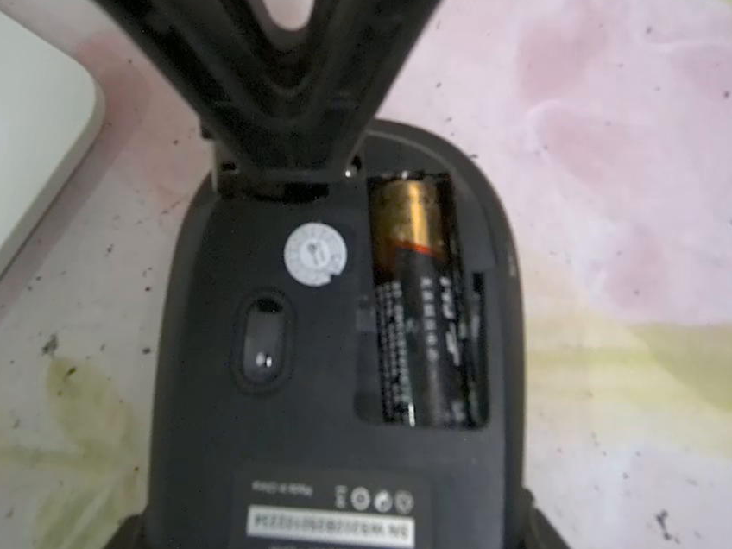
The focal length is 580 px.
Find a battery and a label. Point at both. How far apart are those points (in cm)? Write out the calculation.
Battery: at (412, 227), depth ≈ 9.7 cm
Label: at (331, 537), depth ≈ 8.0 cm
Gap across the image ≈ 4.2 cm
Depth gap = 9.7 - 8.0 = 1.7 cm
Straight-line distance = sqrt(gap across the image^2 + depth gap^2) = sqrt(4.2^2 + 1.7^2) = 4.5 cm
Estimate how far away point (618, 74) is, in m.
0.13
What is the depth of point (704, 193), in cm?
12.2
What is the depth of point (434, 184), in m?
0.10
